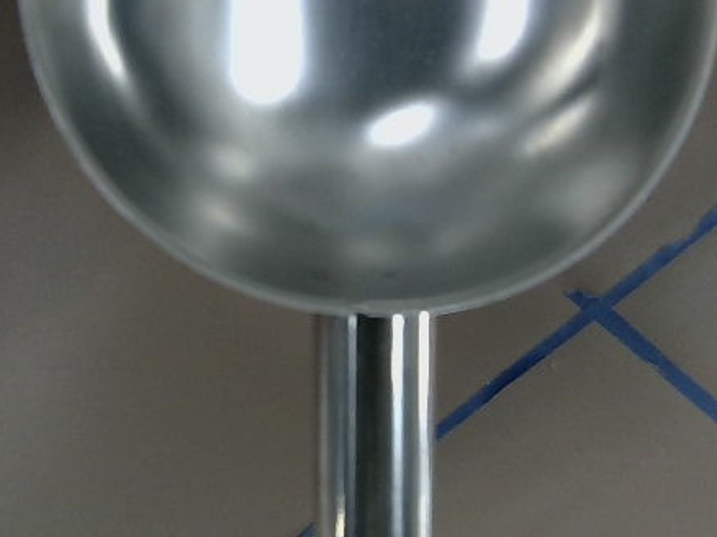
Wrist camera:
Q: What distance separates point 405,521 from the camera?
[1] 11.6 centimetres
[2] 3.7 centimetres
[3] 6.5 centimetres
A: [1] 11.6 centimetres
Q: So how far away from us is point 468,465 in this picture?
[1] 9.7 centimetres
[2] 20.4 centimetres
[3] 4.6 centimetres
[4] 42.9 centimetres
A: [4] 42.9 centimetres
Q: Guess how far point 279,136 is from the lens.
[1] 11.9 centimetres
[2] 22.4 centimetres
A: [1] 11.9 centimetres
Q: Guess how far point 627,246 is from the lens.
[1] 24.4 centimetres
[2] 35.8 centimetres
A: [2] 35.8 centimetres
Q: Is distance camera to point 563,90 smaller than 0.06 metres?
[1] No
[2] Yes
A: [1] No
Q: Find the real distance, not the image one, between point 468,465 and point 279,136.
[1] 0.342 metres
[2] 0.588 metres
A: [1] 0.342 metres
